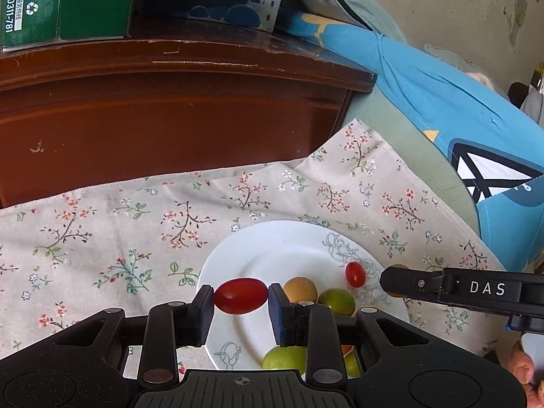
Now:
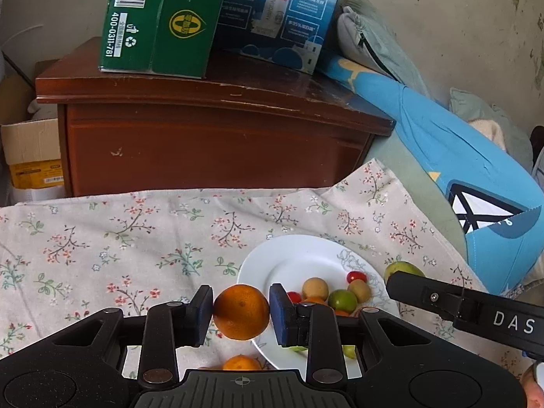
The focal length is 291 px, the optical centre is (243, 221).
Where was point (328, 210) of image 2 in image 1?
[305, 186]
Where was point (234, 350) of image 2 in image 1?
hidden
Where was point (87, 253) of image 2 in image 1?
[16, 277]
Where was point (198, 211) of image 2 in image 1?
[142, 206]
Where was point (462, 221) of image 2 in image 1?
[471, 188]
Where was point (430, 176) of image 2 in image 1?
[426, 136]
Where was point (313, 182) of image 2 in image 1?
[284, 153]
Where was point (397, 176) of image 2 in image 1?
[385, 139]
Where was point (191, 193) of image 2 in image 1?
[135, 184]
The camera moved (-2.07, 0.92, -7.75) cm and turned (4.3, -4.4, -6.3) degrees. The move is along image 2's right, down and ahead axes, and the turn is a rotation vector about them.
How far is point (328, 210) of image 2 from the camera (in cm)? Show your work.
Same point in image 1: (305, 186)
Lens distortion: small
With the camera's turn undone = (305, 186) rotated by (-4.3, 4.4, 6.3) degrees = (331, 216)
Shift in y = 216 - 210 = 6 px, too small to triangulate
Depth ~ 44.0 cm
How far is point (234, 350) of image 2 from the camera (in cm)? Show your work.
Same point in image 1: hidden, so can't triangulate
Depth ~ 25.1 cm
